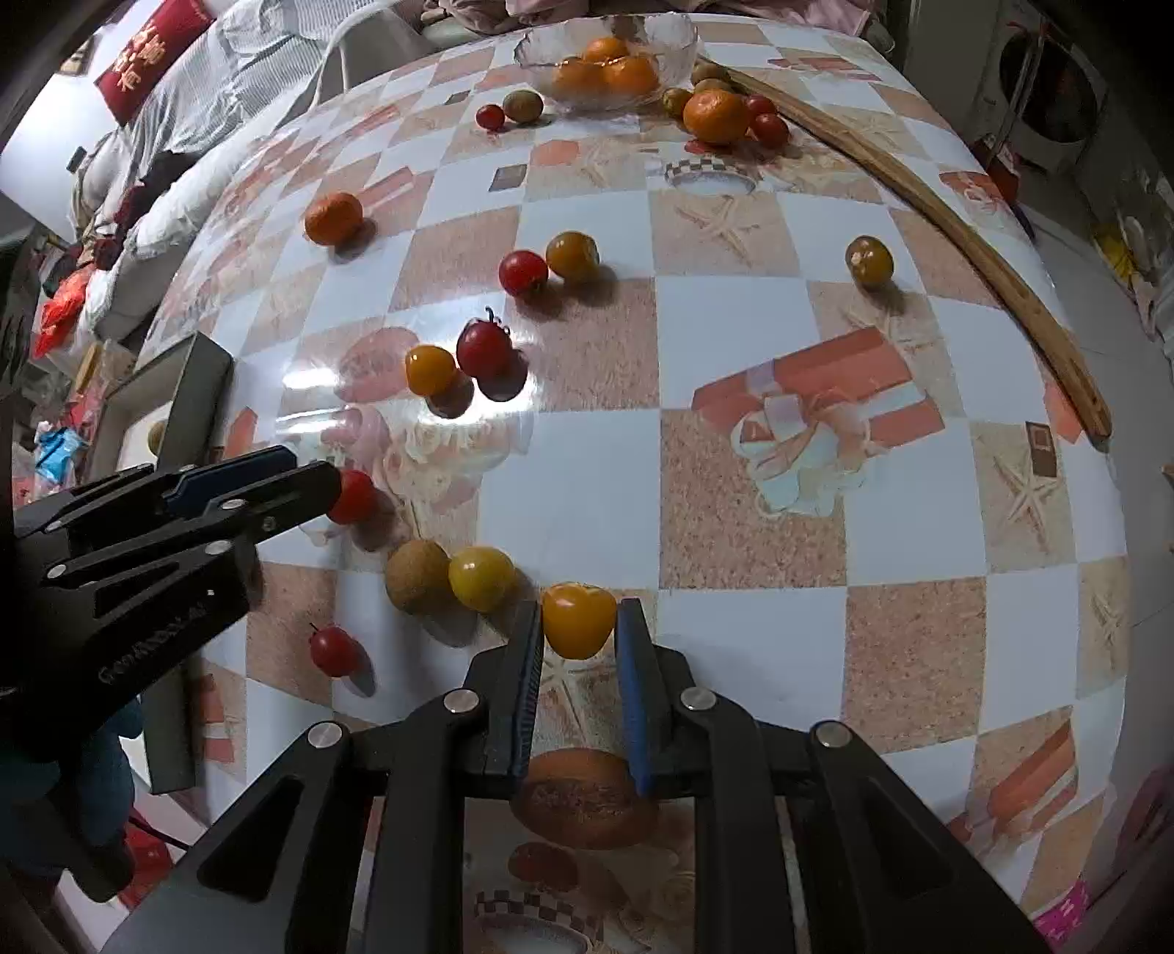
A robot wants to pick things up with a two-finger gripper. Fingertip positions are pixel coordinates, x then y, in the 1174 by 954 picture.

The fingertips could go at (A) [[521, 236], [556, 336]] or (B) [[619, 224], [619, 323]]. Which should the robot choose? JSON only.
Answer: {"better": "A", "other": "slips"}

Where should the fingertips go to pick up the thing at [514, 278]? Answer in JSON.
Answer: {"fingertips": [[550, 329], [557, 231]]}

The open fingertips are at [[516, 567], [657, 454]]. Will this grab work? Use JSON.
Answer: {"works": false, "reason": "finger_hits_object"}

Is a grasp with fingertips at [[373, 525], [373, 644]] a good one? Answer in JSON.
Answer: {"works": false, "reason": "misses"}

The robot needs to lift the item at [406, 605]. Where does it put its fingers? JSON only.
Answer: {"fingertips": [[454, 512], [462, 643]]}

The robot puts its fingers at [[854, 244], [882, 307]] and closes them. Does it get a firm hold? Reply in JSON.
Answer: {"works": true}

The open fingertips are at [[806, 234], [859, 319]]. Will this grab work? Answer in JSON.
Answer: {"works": false, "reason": "slips"}

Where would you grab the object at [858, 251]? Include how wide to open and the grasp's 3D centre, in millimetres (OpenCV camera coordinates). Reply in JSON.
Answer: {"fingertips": [[821, 248], [906, 299]], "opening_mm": 44, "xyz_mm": [126, -100, 149]}

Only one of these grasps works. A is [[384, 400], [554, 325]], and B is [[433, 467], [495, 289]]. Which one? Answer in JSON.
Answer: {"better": "A", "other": "blocked"}

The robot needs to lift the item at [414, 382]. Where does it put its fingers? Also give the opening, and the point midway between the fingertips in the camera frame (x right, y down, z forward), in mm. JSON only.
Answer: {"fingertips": [[395, 392], [542, 336]], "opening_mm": 68, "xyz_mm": [-46, -56, 176]}

